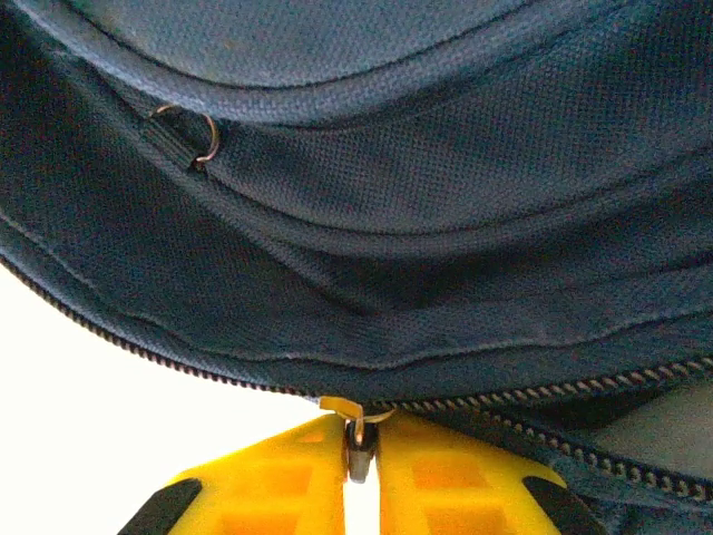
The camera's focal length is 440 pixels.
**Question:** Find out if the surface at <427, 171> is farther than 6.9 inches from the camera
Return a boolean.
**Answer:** False

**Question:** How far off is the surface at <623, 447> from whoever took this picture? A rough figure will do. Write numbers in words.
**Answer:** Three inches.

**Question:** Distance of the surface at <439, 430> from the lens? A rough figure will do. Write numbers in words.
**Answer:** Three inches.

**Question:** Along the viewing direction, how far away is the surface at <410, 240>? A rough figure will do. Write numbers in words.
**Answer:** Three inches.

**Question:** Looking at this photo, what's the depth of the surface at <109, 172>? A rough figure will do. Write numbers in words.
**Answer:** Three inches.

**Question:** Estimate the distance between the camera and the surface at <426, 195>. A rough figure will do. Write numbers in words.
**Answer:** Three inches.

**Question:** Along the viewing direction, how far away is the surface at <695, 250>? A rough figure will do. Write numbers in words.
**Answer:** Three inches.

